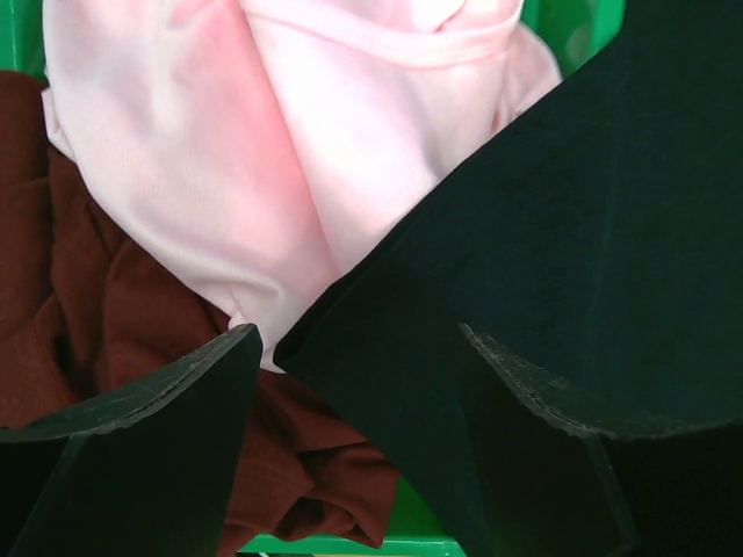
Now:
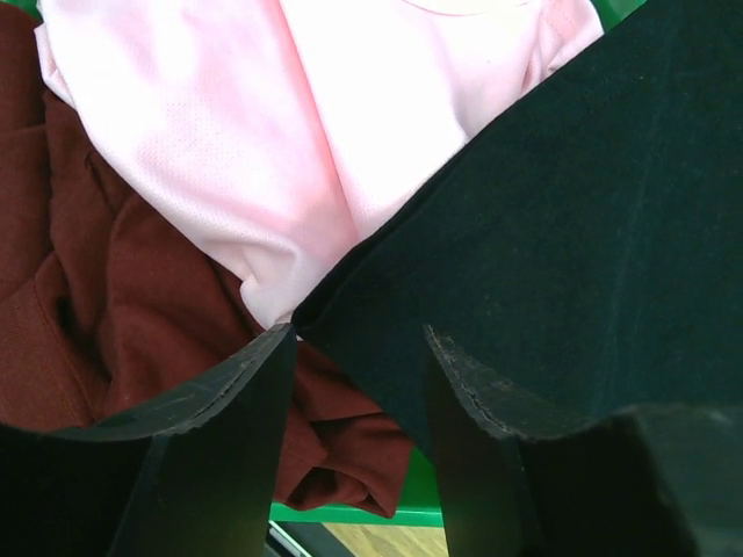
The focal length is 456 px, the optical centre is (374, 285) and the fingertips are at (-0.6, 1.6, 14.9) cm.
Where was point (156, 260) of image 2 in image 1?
[149, 300]
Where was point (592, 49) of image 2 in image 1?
[552, 95]
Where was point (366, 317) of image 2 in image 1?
[346, 349]
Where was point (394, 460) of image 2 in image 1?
[380, 489]
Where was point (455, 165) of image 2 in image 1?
[427, 204]
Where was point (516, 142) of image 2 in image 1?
[483, 182]
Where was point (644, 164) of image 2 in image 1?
[609, 198]
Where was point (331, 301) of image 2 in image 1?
[312, 334]
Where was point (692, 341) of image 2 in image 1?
[674, 366]
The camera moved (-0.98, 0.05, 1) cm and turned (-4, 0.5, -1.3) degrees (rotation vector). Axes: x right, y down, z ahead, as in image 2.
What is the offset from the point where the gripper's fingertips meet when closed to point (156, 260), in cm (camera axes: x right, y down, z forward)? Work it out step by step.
Same point in image 1: (149, 300)
Lens distortion: small
Corrected for the turn = (149, 300) rotated by (4, -0.5, 1.3) degrees = (144, 263)
Shift in x = 144 − 156 = -12 px
Pixels from centre = 144 − 374 = -230 px
Depth = (focal length × move right − pixels from centre × move ahead) ÷ shift = (456 × (-0.98) − (-230) × 1) ÷ (-12) = (-446.88 − (-230)) ÷ (-12) = -216.88 ÷ (-12) = 18.1 cm
Right of the camera = (x − centre x) × depth ÷ focal length = (156 − 374) × 18.1 ÷ 456 = -8.7 cm
Down from the camera = (y − centre y) × depth ÷ focal length = (260 − 285) × 18.1 ÷ 456 = -1.0 cm
Offset = (right, down, depth) − fingertips = (-8.7, -1.0, 18.1) − (-0.6, 1.6, 14.9) = (-8.1, -2.6, 3.2) cm
Would closing now pinch that exact spot? no
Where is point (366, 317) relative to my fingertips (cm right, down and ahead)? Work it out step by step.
Same point in image 1: (346, 349)
Lens distortion: small
Corrected for the turn = (346, 349) rotated by (4, -0.5, 1.3) degrees = (341, 316)
Shift in x = 341 − 366 = -25 px
Pixels from centre = 341 − 374 = -33 px
Depth = (focal length × move right − pixels from centre × move ahead) ÷ shift = (456 × (-0.98) − (-33) × 1) ÷ (-25) = (-446.88 − (-33)) ÷ (-25) = -413.88 ÷ (-25) = 16.6 cm
Right of the camera = (x − centre x) × depth ÷ focal length = (366 − 374) × 16.6 ÷ 456 = -0.3 cm
Down from the camera = (y − centre y) × depth ÷ focal length = (317 − 285) × 16.6 ÷ 456 = 1.2 cm
Offset = (right, down, depth) − fingertips = (-0.3, 1.2, 16.6) − (-0.6, 1.6, 14.9) = (0.3, -0.4, 1.7) cm
Would closing now pinch that exact spot? maybe
